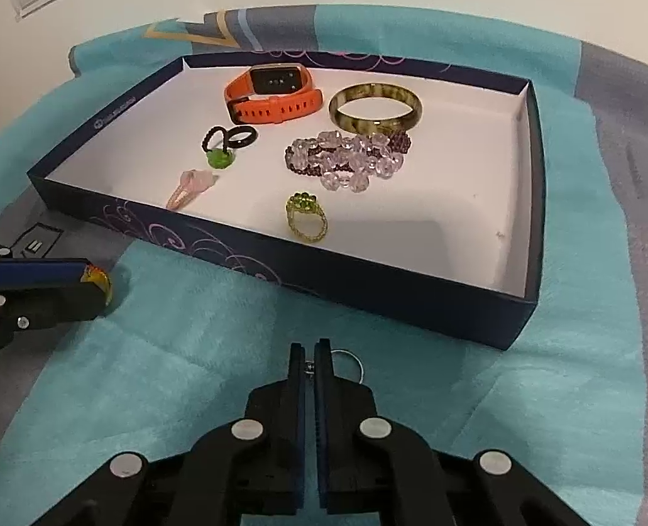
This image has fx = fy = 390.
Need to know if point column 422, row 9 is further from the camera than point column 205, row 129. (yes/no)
Yes
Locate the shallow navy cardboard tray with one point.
column 367, row 293
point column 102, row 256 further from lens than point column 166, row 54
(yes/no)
No
